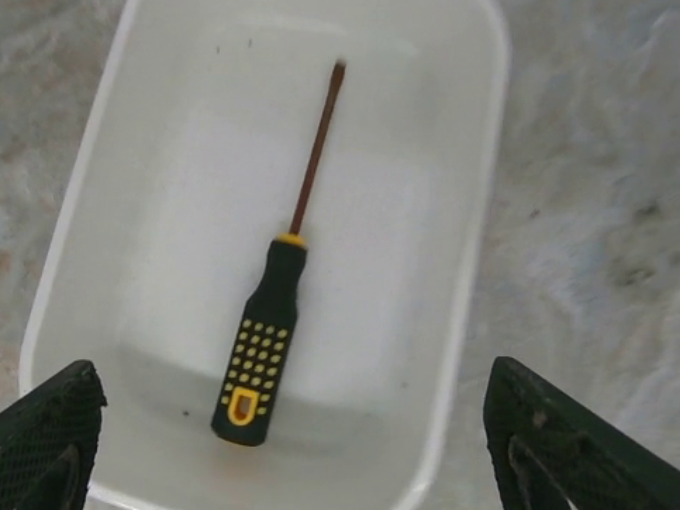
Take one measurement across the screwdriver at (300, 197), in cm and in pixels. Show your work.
True size ≈ 19.0 cm
Edge pixels: (235, 443), (336, 62)
Size in the image = √((336 − 235)² + (443 − 62)²) = 394 px
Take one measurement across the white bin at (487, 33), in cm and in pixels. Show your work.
True size ≈ 16.5 cm
Edge pixels: (66, 193), (476, 267)
Size in the image = √((476 − 66)² + (267 − 193)²) = 417 px
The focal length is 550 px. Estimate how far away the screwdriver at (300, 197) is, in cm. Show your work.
Distance = focal length × true size ÷ size in the image = 550 × 19.0 ÷ 394 = 26.5 cm
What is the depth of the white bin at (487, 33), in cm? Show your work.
Distance = focal length × true size ÷ size in the image = 550 × 16.5 ÷ 417 = 21.8 cm
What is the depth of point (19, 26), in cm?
31.8
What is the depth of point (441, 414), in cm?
19.6
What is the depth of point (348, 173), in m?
0.28
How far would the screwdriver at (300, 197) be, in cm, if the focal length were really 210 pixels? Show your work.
Distance = focal length × true size ÷ size in the image = 210 × 19.0 ÷ 394 = 10.1 cm
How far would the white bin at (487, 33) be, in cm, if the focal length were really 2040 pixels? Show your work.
Distance = focal length × true size ÷ size in the image = 2040 × 16.5 ÷ 417 = 80.7 cm
